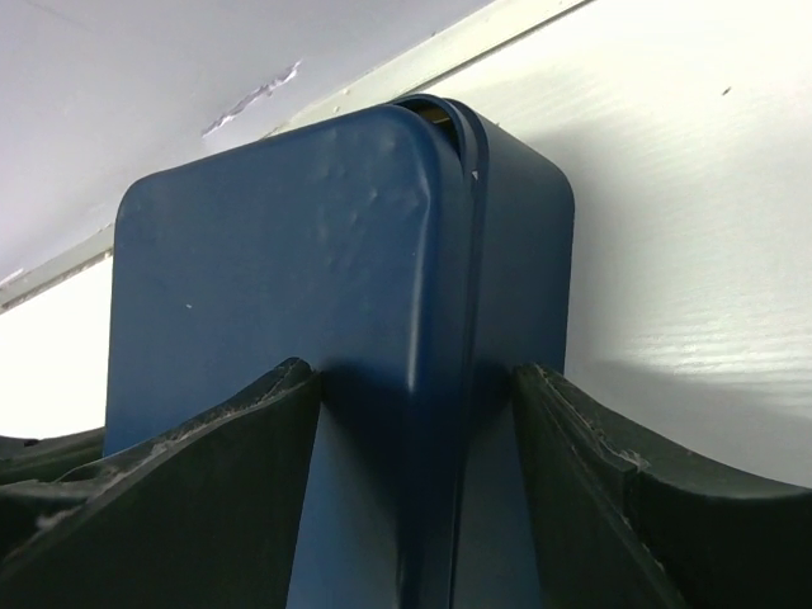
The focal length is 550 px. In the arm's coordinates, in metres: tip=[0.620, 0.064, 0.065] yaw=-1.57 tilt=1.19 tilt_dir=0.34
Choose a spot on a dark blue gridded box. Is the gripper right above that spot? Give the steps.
Dark blue gridded box: pixel (353, 246)
Going straight down, the gripper lands at: (414, 371)
Offset right in the picture ≈ -0.004 m
Offset up in the picture ≈ 0.031 m
Picture right, in the arm's axes = (cos(yaw), sin(yaw)) = (cos(-1.57), sin(-1.57)) = (0.001, -1.000)
Picture up, in the arm's axes = (-sin(yaw), cos(yaw)) = (1.000, 0.001)
Move = offset right × picture right + offset up × picture up = -0.004 × (0.001, -1.000) + 0.031 × (1.000, 0.001) = (0.031, 0.004) m
Target = tip + move = (0.620, 0.064) + (0.031, 0.004) = (0.651, 0.068) m
Distance to move = √(0.031² + 0.004²) = 0.031 m
Lined up (within 0.02 m)? 0.031 ≥ 0.02, so no
